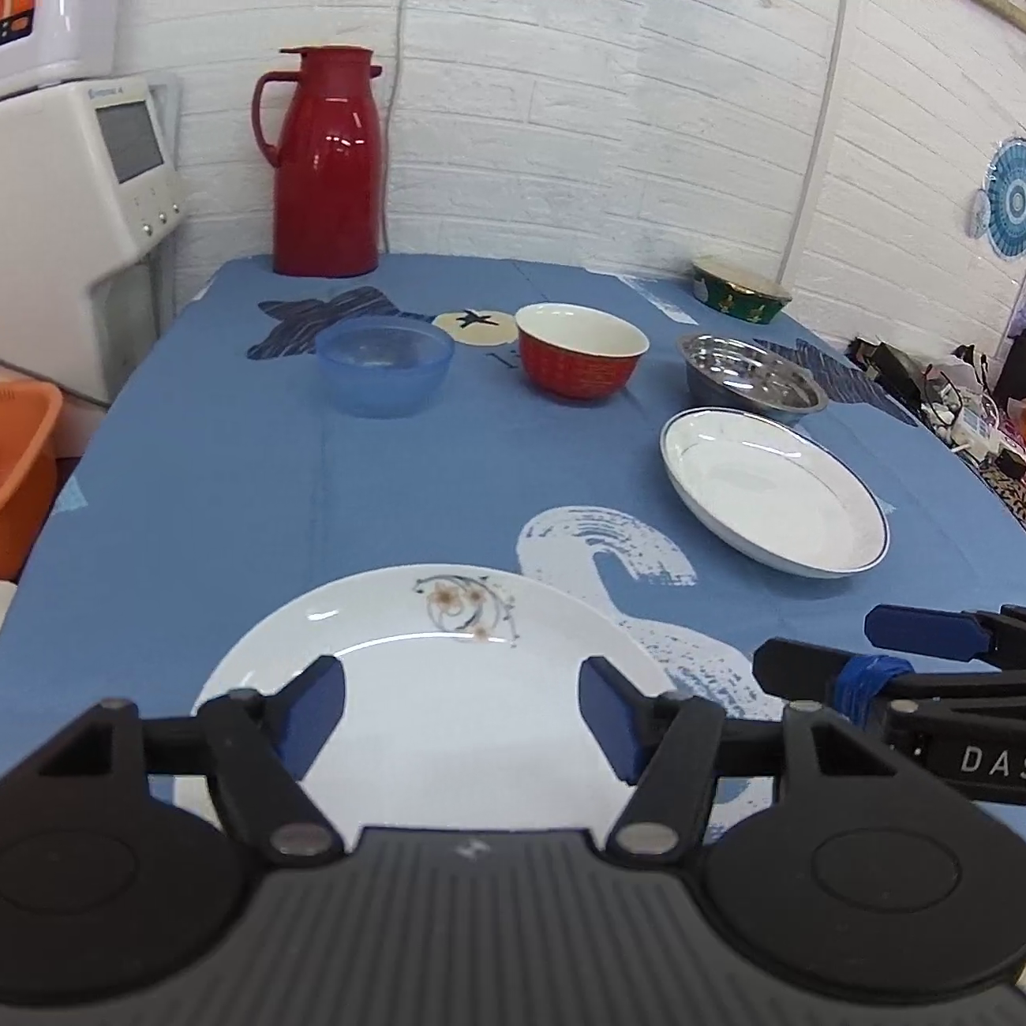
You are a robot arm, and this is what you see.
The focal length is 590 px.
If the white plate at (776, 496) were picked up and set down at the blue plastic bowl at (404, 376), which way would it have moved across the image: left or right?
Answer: Left.
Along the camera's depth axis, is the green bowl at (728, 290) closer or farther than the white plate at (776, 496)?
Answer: Farther.
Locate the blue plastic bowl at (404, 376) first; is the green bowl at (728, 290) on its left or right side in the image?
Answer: Right.
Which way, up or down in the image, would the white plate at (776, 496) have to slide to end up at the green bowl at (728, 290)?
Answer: Up.
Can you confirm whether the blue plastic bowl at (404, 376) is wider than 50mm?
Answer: Yes.
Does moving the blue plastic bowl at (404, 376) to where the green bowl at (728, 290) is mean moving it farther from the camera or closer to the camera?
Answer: Farther.
